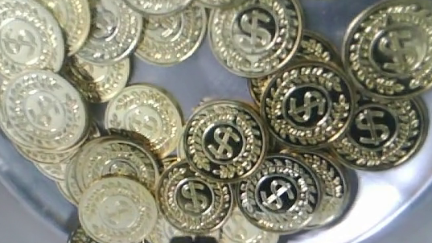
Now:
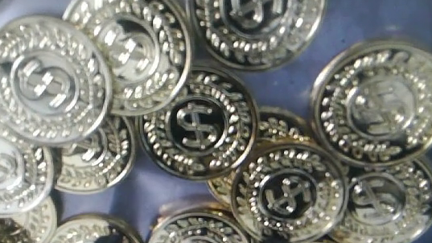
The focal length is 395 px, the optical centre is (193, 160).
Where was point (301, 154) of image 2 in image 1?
[326, 74]
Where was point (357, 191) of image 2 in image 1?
[361, 117]
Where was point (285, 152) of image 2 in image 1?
[315, 69]
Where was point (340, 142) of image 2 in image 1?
[359, 72]
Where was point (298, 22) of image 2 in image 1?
out of view
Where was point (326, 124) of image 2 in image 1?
[352, 54]
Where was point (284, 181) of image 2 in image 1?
[307, 94]
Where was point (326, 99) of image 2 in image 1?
[358, 33]
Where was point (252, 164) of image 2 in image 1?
[286, 73]
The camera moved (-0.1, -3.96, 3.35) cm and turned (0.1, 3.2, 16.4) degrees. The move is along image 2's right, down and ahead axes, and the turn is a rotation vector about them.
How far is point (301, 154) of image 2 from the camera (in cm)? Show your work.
Same point in image 1: (326, 74)
Lens distortion: small
Corrected for the turn = (326, 74) rotated by (-0.1, -3.2, -16.4) degrees = (273, 46)
Disparity in y = 46 - 154 = -108 px
Pixels from centre = 46 - 160 = -114 px
Depth = (focal length * move down - pixels from centre * move ahead) / disparity = (395 * (-3.96) - (-114) * 3.35) / (-108) = (-1564.2 - (-381.9)) / (-108) = -1182.3 / (-108) = 10.9 cm
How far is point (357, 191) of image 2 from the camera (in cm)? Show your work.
Same point in image 1: (361, 117)
Lens distortion: small
Corrected for the turn = (361, 117) rotated by (-0.1, -3.2, -16.4) degrees = (317, 77)
Disparity in y = 77 - 191 = -114 px
Pixels from centre = 77 - 160 = -83 px
Depth = (focal length * move down - pixels from centre * move ahead) / disparity = (395 * (-3.96) - (-83) * 3.35) / (-114) = (-1564.2 - (-278.05)) / (-114) = -1286.15 / (-114) = 11.3 cm
